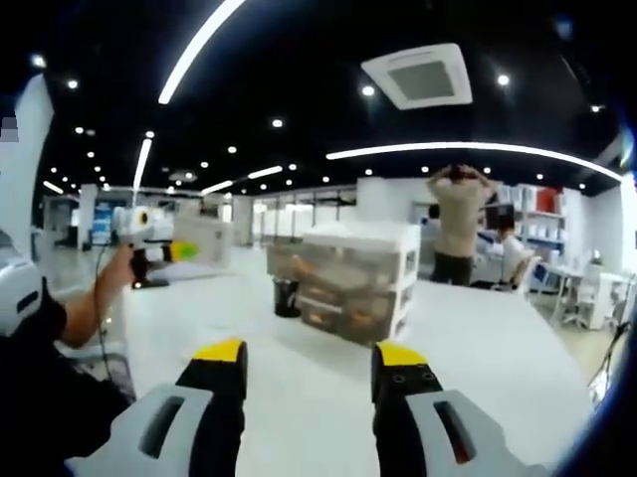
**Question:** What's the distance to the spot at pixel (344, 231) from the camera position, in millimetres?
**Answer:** Looks like 446 mm.

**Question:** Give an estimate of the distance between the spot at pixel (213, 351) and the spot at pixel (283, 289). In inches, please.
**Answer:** Close to 18.1 in.

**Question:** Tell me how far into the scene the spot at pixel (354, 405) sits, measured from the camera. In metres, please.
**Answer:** 0.226 m or so.

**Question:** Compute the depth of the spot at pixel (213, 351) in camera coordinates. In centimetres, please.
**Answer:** Around 8.6 cm.

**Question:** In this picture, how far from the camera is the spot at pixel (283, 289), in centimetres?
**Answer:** It's 54.1 cm away.

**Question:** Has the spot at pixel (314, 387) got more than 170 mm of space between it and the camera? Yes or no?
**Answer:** Yes

